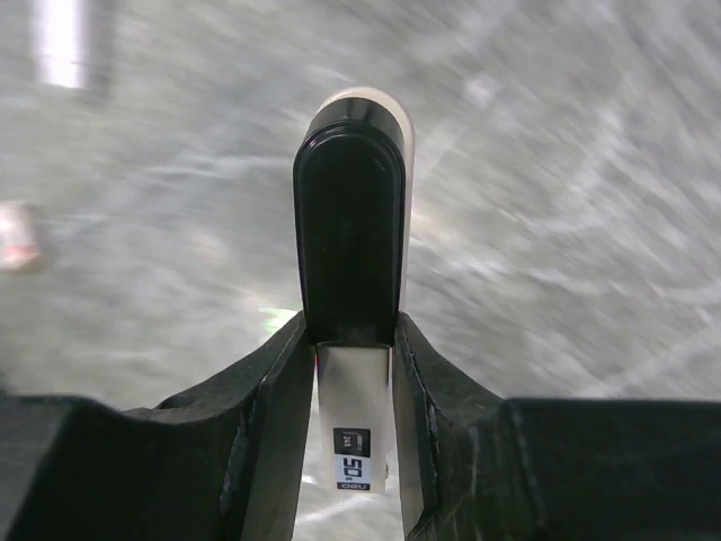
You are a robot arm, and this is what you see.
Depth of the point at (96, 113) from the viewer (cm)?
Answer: approximately 37.4 cm
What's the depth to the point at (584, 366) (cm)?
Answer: approximately 28.0 cm
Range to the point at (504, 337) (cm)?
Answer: approximately 29.1 cm
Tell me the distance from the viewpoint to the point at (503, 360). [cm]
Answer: approximately 29.0 cm
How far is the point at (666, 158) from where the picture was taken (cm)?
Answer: approximately 28.3 cm
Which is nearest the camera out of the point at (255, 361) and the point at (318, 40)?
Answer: the point at (255, 361)
